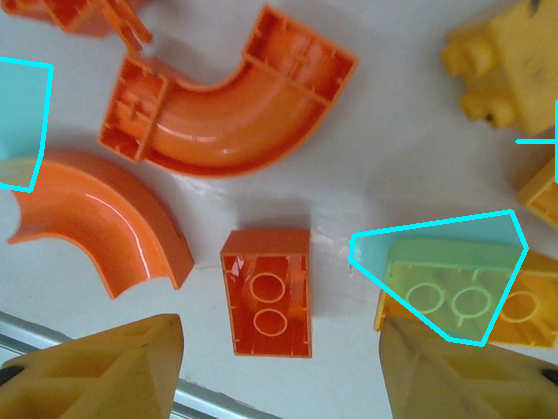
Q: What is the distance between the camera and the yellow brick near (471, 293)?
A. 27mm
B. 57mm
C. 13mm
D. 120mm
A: D
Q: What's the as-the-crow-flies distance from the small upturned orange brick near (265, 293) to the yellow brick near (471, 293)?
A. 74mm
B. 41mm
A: A
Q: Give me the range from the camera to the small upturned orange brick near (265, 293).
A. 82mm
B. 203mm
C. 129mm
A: C
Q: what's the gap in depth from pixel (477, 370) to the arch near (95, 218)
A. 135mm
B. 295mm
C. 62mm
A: C
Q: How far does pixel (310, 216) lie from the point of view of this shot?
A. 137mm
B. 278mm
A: A
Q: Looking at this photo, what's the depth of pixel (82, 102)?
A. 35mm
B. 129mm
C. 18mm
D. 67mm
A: B
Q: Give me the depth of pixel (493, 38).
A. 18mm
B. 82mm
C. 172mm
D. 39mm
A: B
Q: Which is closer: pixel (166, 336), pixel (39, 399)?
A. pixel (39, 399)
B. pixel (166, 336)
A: A
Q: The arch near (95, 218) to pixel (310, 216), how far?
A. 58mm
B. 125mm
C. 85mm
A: C
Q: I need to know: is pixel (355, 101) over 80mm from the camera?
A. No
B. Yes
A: B
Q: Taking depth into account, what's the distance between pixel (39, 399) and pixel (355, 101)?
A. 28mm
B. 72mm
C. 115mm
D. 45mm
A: C
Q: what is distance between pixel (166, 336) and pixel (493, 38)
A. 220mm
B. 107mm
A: B
